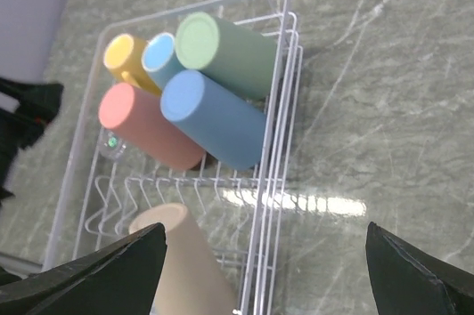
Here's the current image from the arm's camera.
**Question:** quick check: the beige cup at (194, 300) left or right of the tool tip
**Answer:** Left, as far as I can tell.

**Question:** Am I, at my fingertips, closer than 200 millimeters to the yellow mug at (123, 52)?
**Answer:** no

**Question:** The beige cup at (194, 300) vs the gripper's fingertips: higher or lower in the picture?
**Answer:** The beige cup at (194, 300) is lower in the picture.

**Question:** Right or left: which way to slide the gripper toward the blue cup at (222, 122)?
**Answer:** My answer: left.

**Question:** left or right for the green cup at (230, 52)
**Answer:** Left, I think.

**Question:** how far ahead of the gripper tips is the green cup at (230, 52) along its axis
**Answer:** Around 272 millimeters to go.

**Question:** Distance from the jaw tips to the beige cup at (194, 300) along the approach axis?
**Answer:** About 56 millimeters.

